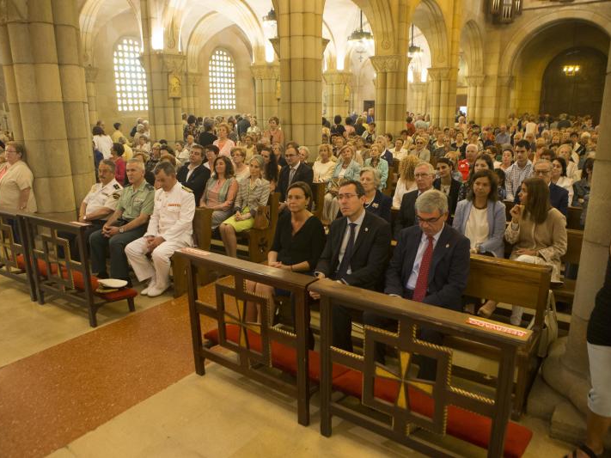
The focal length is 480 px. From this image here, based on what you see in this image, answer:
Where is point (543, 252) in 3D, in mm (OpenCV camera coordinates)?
(2107, 205, 4217)

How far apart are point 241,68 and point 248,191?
2627 centimetres

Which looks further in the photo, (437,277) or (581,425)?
(437,277)

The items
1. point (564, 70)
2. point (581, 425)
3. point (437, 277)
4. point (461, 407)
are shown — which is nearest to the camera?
point (461, 407)

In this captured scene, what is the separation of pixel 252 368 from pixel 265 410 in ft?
1.06

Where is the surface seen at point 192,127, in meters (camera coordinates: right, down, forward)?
(-3.95, -3.55, 16.68)

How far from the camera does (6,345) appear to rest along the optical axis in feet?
14.3

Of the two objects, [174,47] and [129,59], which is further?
[129,59]

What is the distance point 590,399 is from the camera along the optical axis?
267cm

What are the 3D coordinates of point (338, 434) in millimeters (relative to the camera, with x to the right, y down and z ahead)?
(210, 1325, 3071)

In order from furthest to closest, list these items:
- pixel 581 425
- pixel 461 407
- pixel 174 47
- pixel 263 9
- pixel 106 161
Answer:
pixel 263 9 > pixel 174 47 > pixel 106 161 > pixel 581 425 > pixel 461 407

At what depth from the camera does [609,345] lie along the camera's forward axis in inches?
98.9

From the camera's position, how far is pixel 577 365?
3.16m

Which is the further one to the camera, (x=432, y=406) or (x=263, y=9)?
(x=263, y=9)

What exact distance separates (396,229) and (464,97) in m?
29.7

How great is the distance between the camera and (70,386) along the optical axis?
367 cm

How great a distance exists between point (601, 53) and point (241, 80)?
20.0 metres

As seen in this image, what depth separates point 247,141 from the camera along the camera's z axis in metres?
12.3

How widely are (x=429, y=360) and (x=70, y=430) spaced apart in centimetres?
242

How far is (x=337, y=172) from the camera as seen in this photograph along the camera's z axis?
782cm

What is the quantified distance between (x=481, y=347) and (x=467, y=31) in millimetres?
21615

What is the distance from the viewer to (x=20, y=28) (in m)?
6.33

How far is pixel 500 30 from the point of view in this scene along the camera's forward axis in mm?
21665
